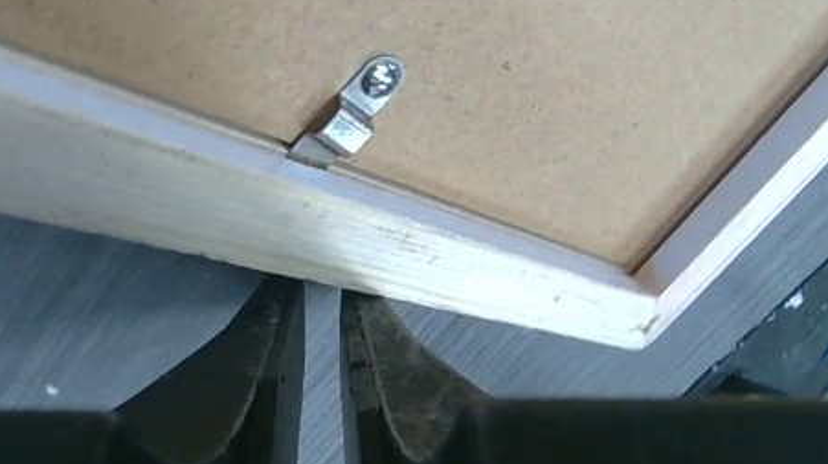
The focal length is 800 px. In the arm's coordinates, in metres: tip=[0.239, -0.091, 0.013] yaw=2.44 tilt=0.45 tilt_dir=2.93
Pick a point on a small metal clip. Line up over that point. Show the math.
Small metal clip: at (329, 143)
Where the gripper would land: (313, 273)
Offset right in the picture ≈ 0.003 m
Offset up in the picture ≈ 0.031 m
Picture right, in the arm's axes = (cos(yaw), sin(yaw)) = (cos(2.44), sin(2.44)) = (-0.764, 0.645)
Picture up, in the arm's axes = (-sin(yaw), cos(yaw)) = (-0.645, -0.764)
Move = offset right × picture right + offset up × picture up = 0.003 × (-0.764, 0.645) + 0.031 × (-0.645, -0.764) = (-0.022, -0.022) m
Target = tip + move = (0.239, -0.091) + (-0.022, -0.022) = (0.217, -0.113) m
Distance to move = √((-0.022)² + (-0.022)²) = 0.031 m
Lined up to begin with (within 0.02 m)? 0.031 ≥ 0.02, so no
